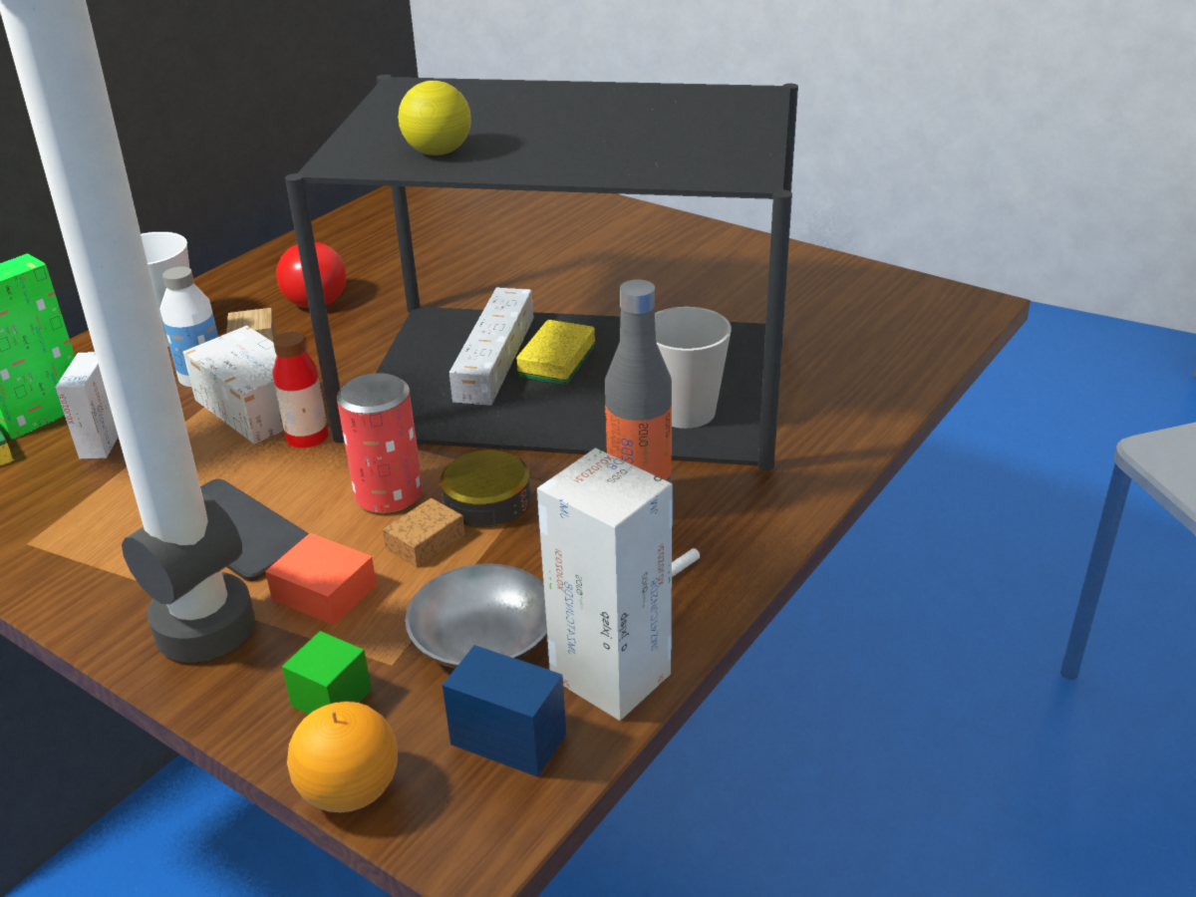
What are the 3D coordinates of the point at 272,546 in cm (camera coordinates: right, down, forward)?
(-29.8, 9.0, 112.5)

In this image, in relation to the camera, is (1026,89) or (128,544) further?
(1026,89)

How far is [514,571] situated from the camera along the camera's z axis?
3.469ft

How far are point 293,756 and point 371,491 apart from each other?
1.129ft

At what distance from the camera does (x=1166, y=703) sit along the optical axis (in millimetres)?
1987

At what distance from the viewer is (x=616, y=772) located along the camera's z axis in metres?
0.909

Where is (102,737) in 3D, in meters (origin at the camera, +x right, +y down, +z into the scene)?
(-0.731, 0.425, 1.810)

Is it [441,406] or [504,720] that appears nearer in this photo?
[504,720]

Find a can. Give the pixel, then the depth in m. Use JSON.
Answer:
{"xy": [380, 443], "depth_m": 1.123}

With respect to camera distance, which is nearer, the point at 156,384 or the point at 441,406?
the point at 156,384

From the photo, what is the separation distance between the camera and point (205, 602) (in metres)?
1.003

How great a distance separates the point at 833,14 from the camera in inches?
116.74

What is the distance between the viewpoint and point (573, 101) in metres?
1.261

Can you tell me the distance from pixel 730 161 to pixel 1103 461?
67.50 inches

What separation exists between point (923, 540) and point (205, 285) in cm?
141.2

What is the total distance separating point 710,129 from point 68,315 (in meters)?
0.863

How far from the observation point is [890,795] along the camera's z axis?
1.851m

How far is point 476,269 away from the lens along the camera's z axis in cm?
159.5
